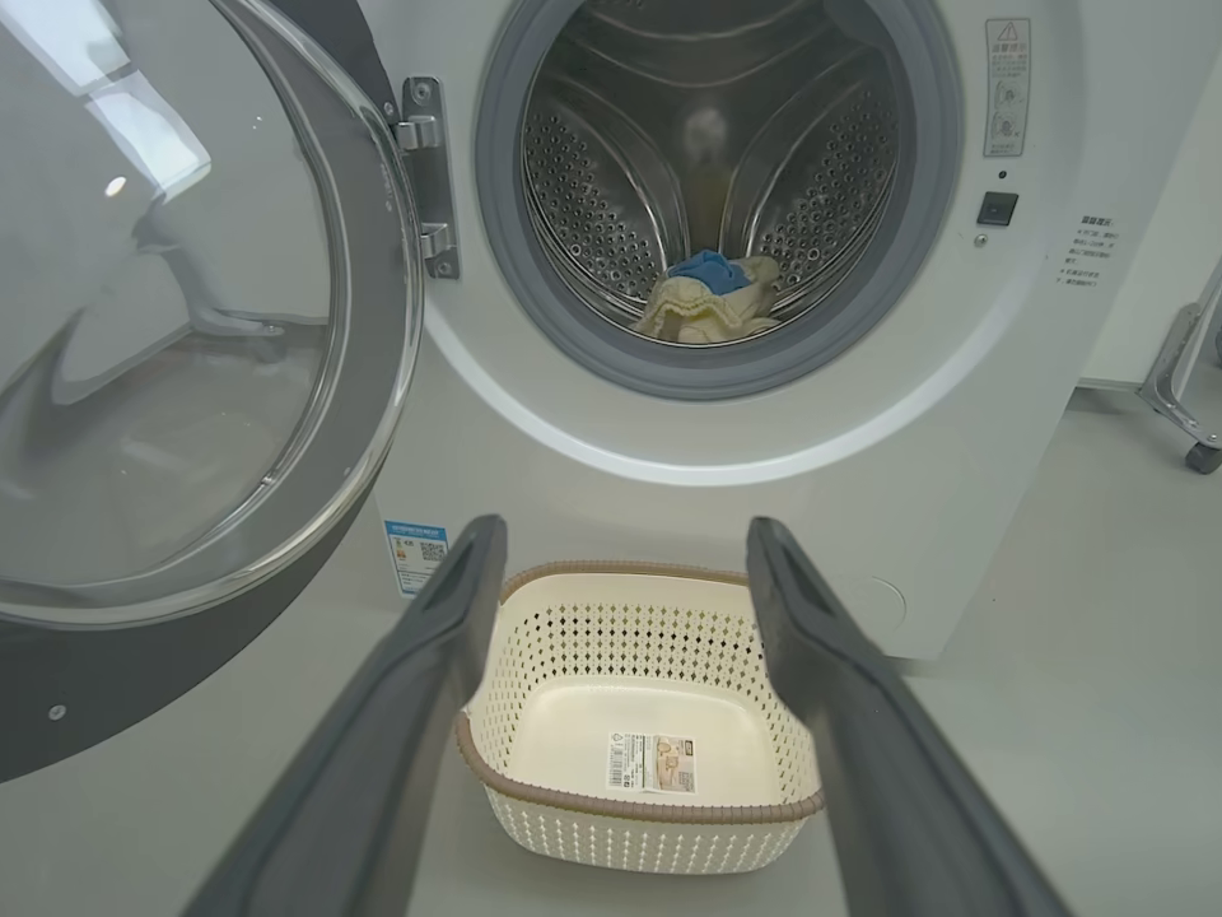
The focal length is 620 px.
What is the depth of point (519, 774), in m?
0.54
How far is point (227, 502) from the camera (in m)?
0.33
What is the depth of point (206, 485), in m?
0.31
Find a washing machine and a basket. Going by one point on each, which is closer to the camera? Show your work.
Washing machine: at (245, 252), depth ≈ 28.8 cm
Basket: at (623, 685), depth ≈ 61.5 cm
Depths: 28.8 < 61.5
Closer to the camera: washing machine
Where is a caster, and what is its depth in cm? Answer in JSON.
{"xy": [1206, 456], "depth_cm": 98.6}
